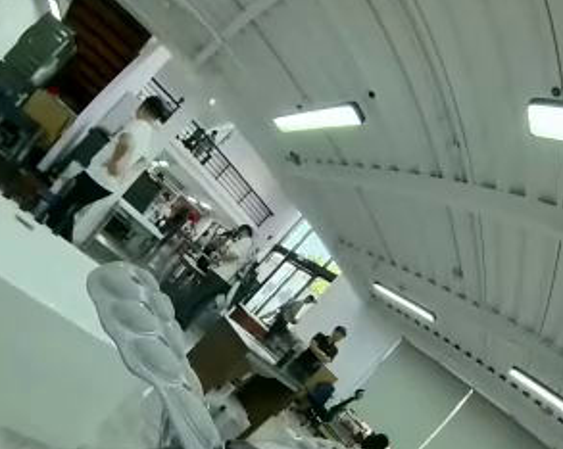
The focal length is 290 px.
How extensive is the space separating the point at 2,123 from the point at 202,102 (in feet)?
7.876

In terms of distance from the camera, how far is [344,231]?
16.173 feet

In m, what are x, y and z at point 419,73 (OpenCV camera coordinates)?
(0.950, -1.042, 1.929)

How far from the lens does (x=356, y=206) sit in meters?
4.058

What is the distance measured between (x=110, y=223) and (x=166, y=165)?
1.862m

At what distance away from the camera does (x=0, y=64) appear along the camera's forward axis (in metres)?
2.331

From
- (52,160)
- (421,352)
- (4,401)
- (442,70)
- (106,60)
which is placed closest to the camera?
(4,401)

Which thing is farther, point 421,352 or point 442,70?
point 421,352

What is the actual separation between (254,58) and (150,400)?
3.377 metres

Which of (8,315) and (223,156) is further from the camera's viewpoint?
(223,156)

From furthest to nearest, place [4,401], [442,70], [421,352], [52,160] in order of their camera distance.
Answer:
1. [421,352]
2. [52,160]
3. [442,70]
4. [4,401]

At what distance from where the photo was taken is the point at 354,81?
7.956ft

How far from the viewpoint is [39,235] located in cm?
101.9

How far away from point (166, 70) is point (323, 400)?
6546 millimetres

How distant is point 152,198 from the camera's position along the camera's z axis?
12.518 ft

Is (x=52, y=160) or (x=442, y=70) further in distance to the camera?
(x=52, y=160)

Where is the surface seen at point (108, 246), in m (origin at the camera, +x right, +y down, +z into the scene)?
(-2.190, 0.203, 3.286)

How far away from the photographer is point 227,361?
1.714 m

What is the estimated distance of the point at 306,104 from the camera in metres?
3.143

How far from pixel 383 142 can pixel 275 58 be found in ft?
4.278

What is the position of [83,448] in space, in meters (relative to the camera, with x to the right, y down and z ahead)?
(-0.812, 0.920, 0.784)

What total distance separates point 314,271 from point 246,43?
3.685m

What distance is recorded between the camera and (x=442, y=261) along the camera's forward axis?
3365 mm
